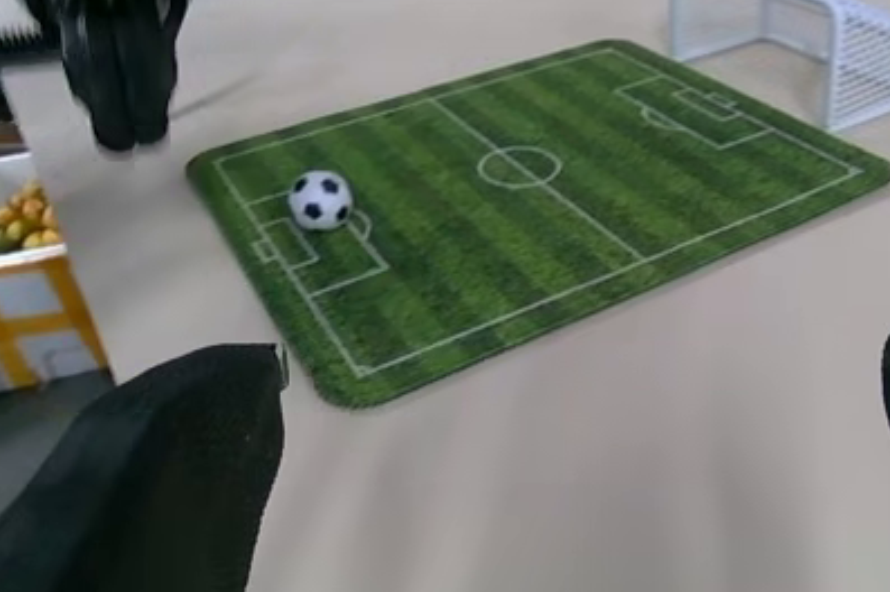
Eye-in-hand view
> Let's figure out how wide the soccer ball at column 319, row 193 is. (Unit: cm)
2.2 cm
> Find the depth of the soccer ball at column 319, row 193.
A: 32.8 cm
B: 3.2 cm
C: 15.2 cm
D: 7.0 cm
A
